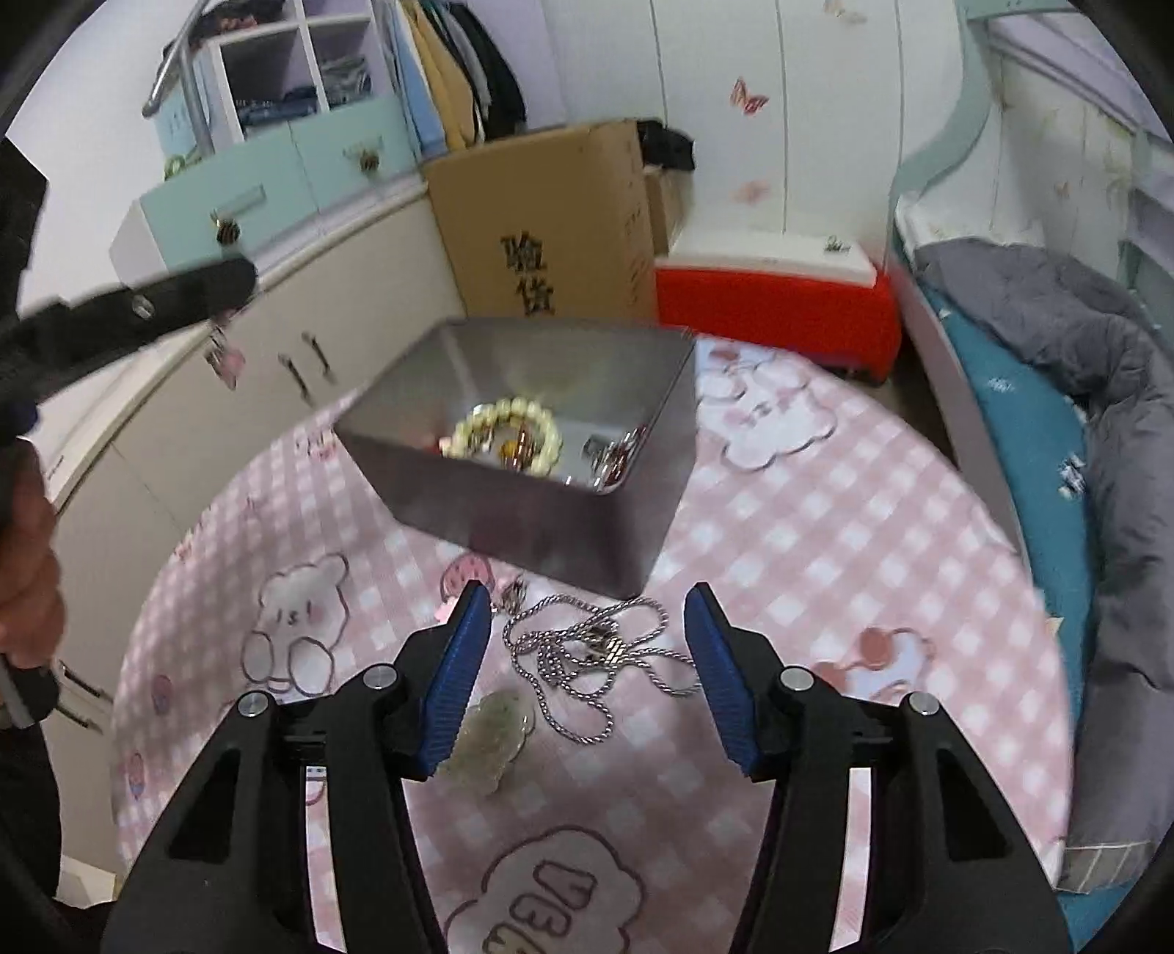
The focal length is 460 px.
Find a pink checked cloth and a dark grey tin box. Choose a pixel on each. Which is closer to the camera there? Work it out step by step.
Pink checked cloth: pixel (833, 534), depth ≈ 17.7 cm
Dark grey tin box: pixel (605, 379), depth ≈ 22.0 cm
Compare the depths: 17.7 < 22.0
Closer: pink checked cloth
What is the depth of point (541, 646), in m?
0.169
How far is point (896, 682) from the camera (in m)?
0.128
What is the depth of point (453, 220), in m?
0.927
